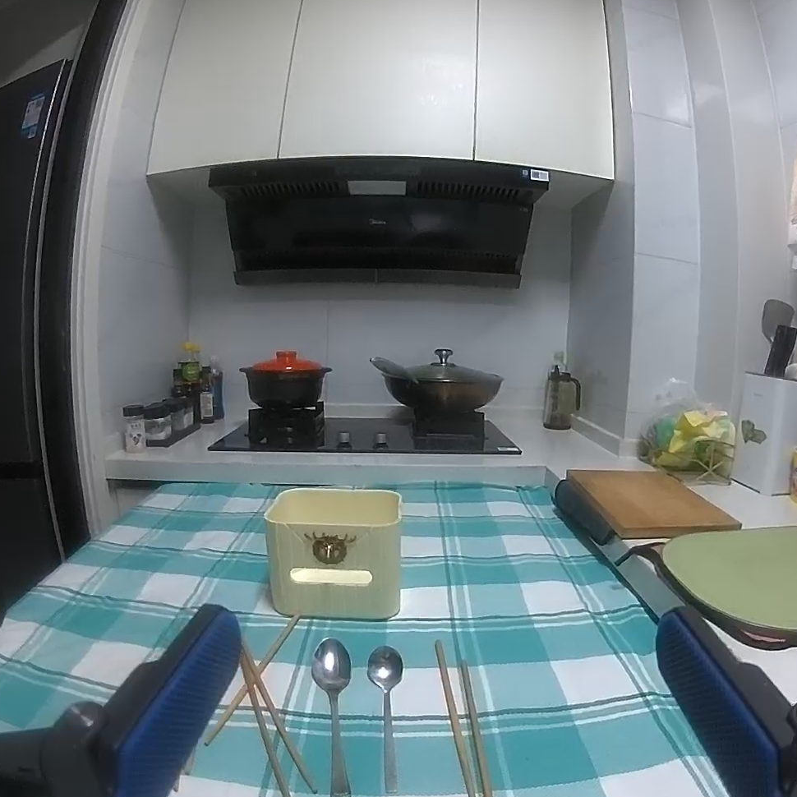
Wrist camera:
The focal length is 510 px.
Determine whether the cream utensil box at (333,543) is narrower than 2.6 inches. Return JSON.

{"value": false}

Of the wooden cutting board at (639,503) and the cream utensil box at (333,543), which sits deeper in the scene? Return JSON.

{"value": "wooden cutting board"}

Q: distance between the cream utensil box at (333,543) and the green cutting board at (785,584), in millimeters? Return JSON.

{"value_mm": 550}

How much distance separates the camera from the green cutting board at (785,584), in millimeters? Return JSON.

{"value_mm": 506}

